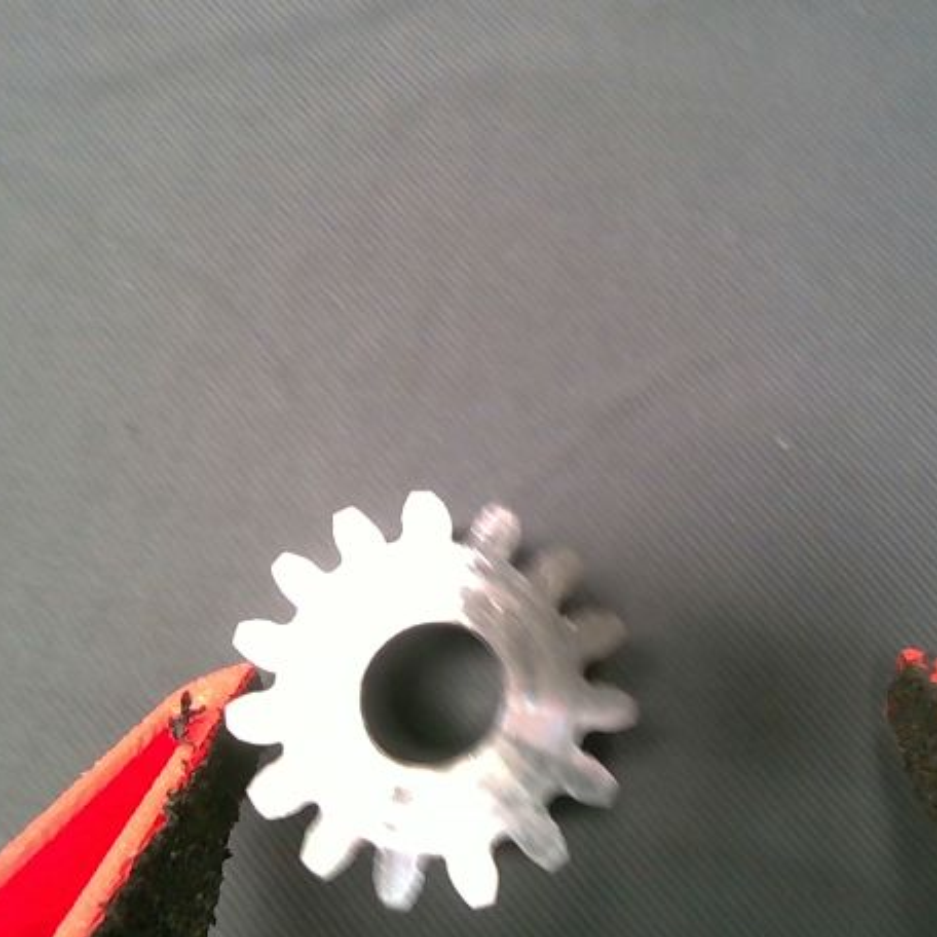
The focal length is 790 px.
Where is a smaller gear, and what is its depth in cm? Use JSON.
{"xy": [327, 658], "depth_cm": 7.8}
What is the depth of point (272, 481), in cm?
10.8
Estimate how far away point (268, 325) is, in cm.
11.1
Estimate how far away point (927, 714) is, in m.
0.094
